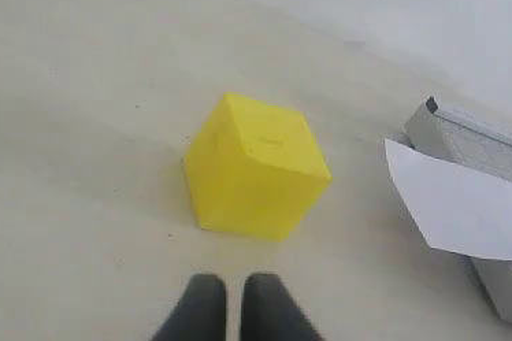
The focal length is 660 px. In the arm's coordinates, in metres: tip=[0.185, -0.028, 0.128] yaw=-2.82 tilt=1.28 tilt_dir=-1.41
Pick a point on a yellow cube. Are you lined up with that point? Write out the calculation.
Yellow cube: pixel (255, 170)
Going straight down, the gripper lands: below the picture
Gap right in the picture ≈ 0.075 m
Gap up in the picture ≈ 0.207 m
Picture right, in the arm's axes = (cos(yaw), sin(yaw)) = (cos(-2.82), sin(-2.82)) = (-0.949, -0.316)
Picture up, in the arm's axes = (-sin(yaw), cos(yaw)) = (0.316, -0.949)
Move = gap right × picture right + gap up × picture up = 0.075 × (-0.949, -0.316) + 0.207 × (0.316, -0.949) = (-0.006, -0.220) m
New position = tip + move = (0.185, -0.028) + (-0.006, -0.220) = (0.179, -0.248) m
Length of the move = √((-0.006)² + (-0.220)²) = 0.220 m
Lined up (within 0.02 m)? 0.220 ≥ 0.02, so no
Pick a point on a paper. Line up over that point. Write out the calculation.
Paper: pixel (468, 211)
Going straight down, the gripper lands: below the picture
Gap right in the picture ≈ 0.273 m
Gap up in the picture ≈ 0.291 m
Picture right, in the arm's axes = (cos(yaw), sin(yaw)) = (cos(-2.82), sin(-2.82)) = (-0.949, -0.316)
Picture up, in the arm's axes = (-sin(yaw), cos(yaw)) = (0.316, -0.949)
Move = gap right × picture right + gap up × picture up = 0.273 × (-0.949, -0.316) + 0.291 × (0.316, -0.949) = (-0.167, -0.362) m
New position = tip + move = (0.185, -0.028) + (-0.167, -0.362) = (0.018, -0.390) m
Length of the move = √((-0.167)² + (-0.362)²) = 0.399 m
Already lined up (within 0.02 m)? 0.399 ≥ 0.02, so no
